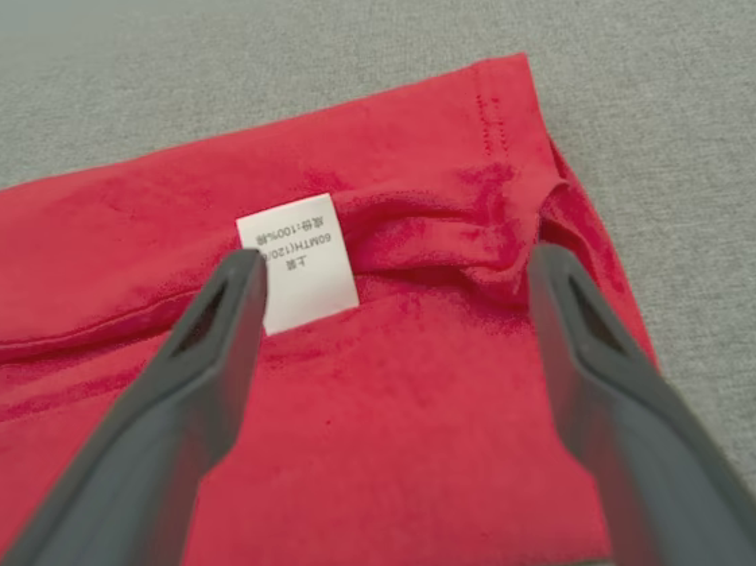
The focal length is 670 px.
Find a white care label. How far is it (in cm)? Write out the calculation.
Pixel: (293, 232)
Endpoints: (282, 204), (313, 320)
Span in the image = √((313 − 282)² + (320 − 204)²) = 120 px
Actual span ≈ 3.2 cm
Depth = focal length × actual span ÷ span in the image = 670 × 3.2 ÷ 120 = 17.9 cm
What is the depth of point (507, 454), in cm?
15.1
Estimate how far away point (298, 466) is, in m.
0.155
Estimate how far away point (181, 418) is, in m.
0.075
